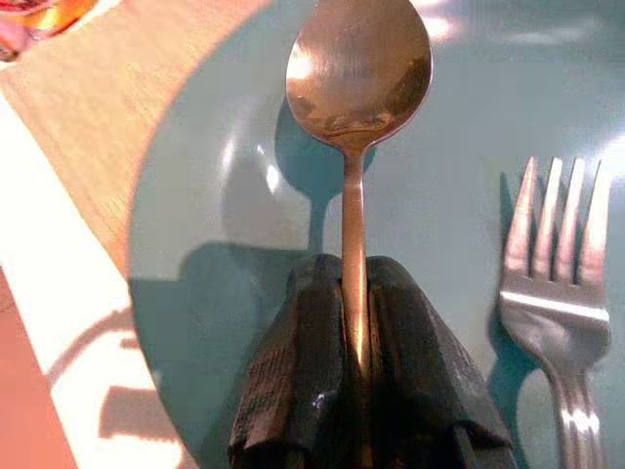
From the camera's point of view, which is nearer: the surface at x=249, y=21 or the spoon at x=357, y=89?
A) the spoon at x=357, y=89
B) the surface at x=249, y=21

A) the spoon at x=357, y=89

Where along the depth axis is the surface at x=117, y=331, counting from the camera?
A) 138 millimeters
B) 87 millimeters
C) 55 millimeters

A) 138 millimeters

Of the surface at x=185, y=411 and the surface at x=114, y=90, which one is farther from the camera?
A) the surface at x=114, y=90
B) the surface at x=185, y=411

A) the surface at x=114, y=90

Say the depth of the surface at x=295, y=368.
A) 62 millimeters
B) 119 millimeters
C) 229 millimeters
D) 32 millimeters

A) 62 millimeters

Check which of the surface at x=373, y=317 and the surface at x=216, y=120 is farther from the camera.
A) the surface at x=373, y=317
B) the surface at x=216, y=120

B) the surface at x=216, y=120

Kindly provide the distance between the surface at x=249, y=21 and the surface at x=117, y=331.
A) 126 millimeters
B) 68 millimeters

A) 126 millimeters

